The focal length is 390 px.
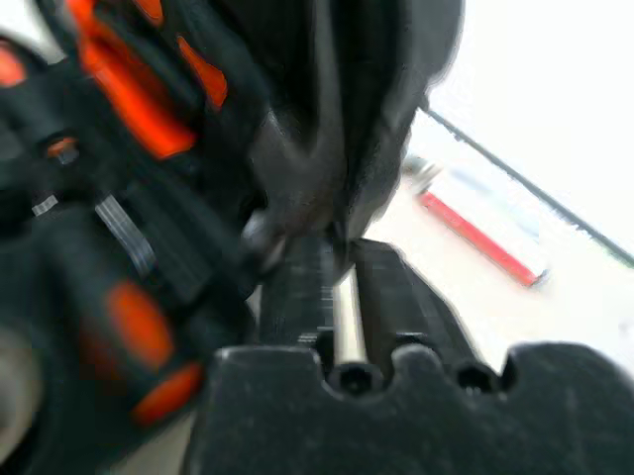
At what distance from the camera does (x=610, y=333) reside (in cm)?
36.5

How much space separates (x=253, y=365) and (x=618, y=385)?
52 millimetres

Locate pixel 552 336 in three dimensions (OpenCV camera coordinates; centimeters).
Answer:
(19.3, 8.1, 31.3)

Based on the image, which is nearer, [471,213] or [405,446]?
[405,446]

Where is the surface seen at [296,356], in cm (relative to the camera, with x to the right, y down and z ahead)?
(-0.3, 1.9, 6.1)

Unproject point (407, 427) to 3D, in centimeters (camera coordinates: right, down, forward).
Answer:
(1.2, 2.4, 5.0)

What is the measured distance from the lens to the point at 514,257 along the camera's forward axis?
13.83 inches

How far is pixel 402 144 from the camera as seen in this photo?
0.328ft

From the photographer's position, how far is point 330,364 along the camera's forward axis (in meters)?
0.07

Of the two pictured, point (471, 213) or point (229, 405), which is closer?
point (229, 405)

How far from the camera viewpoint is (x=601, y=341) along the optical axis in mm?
347

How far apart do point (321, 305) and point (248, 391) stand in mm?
24

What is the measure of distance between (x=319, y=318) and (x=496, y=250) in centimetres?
32.7

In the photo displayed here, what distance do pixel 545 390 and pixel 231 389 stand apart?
4.4cm

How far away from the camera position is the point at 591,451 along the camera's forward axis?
0.153 ft

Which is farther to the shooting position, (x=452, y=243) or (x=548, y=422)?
(x=452, y=243)

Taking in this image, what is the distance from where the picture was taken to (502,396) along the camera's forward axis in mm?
54

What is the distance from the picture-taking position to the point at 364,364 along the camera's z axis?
64 mm

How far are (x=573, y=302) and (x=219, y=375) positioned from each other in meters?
0.42

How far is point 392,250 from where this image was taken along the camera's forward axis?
3.60 inches

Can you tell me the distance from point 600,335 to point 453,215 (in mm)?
172
